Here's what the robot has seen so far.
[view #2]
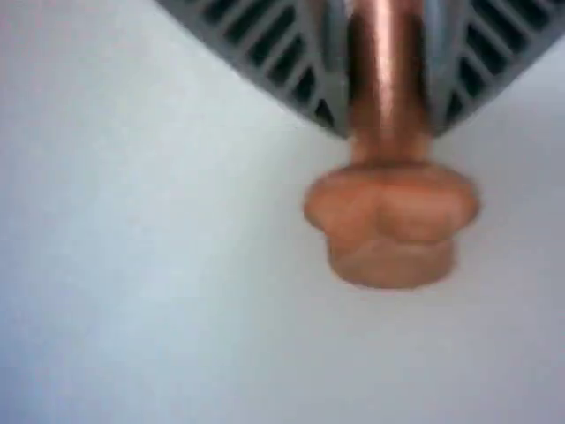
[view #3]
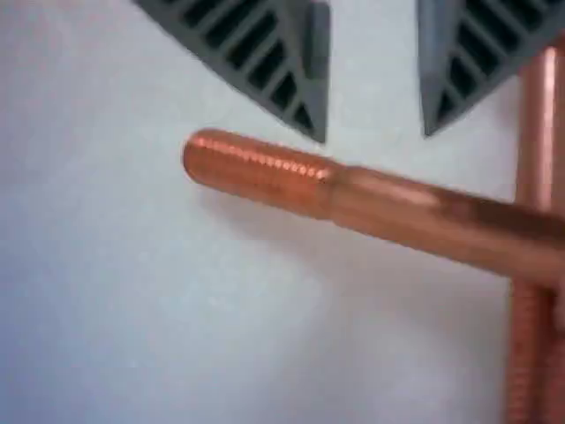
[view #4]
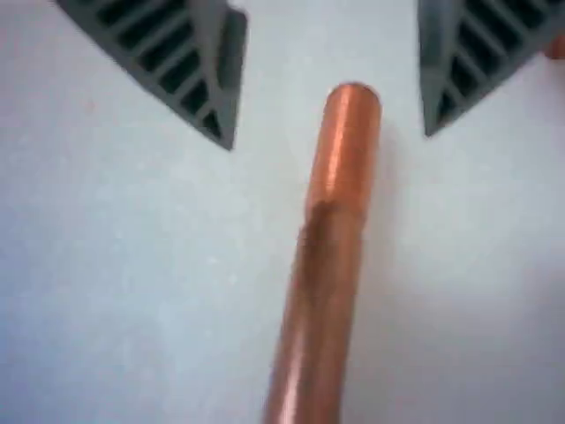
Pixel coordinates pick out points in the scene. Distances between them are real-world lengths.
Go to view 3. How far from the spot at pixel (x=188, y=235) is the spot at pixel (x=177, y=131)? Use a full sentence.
The distance of the spot at pixel (x=177, y=131) from the spot at pixel (x=188, y=235) is about 4.6 centimetres.
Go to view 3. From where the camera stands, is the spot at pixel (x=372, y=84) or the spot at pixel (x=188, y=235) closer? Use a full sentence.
When the spot at pixel (x=372, y=84) and the spot at pixel (x=188, y=235) are compared by distance to the camera, the closer is the spot at pixel (x=372, y=84).
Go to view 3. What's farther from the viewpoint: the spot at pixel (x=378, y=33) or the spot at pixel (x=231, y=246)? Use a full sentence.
Of the spot at pixel (x=378, y=33) and the spot at pixel (x=231, y=246), the one with the larger depth is the spot at pixel (x=231, y=246).
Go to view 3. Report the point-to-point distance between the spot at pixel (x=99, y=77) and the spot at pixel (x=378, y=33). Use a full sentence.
In the real scene, the spot at pixel (x=99, y=77) and the spot at pixel (x=378, y=33) are separated by 10.1 centimetres, point to point.
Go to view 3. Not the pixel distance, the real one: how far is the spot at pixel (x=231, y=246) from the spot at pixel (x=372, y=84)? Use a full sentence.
A straight line from the spot at pixel (x=231, y=246) to the spot at pixel (x=372, y=84) would be 8.9 centimetres long.
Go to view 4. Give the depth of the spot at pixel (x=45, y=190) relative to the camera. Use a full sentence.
The depth at the spot at pixel (x=45, y=190) is 16.6 centimetres.
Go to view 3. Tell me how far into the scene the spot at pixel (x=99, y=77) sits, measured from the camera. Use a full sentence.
The image puts the spot at pixel (x=99, y=77) at a depth of 14.6 centimetres.
